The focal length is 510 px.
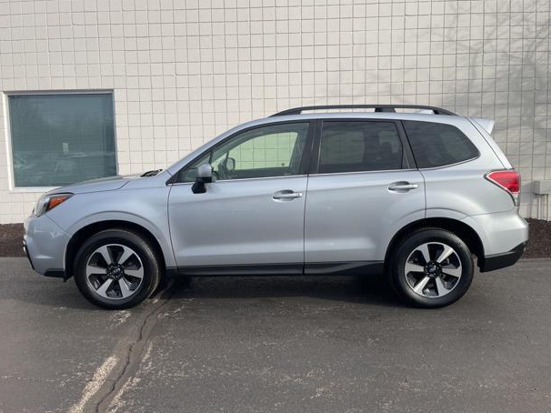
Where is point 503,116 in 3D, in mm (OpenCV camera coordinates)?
(3885, -1528, 8735)

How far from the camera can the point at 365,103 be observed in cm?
888

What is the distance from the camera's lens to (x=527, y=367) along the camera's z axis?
3775mm

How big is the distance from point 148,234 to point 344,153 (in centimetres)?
202

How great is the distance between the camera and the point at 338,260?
4.80m

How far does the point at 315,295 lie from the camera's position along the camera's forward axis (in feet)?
17.8

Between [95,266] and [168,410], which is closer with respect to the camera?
[168,410]

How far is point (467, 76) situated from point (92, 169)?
685 cm

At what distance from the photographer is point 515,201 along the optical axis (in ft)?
15.6

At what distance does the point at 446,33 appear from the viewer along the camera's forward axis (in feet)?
28.2

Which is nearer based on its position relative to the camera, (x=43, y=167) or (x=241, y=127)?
(x=241, y=127)

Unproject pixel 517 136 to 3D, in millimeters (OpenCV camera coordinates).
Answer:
(4152, -1192, 8778)

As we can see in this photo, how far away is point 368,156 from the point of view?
485 cm

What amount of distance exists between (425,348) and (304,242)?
55.3 inches

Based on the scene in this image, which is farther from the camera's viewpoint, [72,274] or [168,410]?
[72,274]

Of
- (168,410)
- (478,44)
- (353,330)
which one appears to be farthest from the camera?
(478,44)

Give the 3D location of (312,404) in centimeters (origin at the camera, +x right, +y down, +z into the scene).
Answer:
(23, 126, 327)

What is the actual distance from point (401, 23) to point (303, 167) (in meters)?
5.01

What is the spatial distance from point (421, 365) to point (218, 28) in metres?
6.84

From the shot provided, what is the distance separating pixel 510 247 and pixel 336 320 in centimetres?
176

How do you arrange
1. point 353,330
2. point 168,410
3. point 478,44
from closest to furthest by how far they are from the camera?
point 168,410
point 353,330
point 478,44

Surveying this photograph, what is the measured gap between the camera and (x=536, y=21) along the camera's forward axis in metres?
8.53

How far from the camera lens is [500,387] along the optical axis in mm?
3470
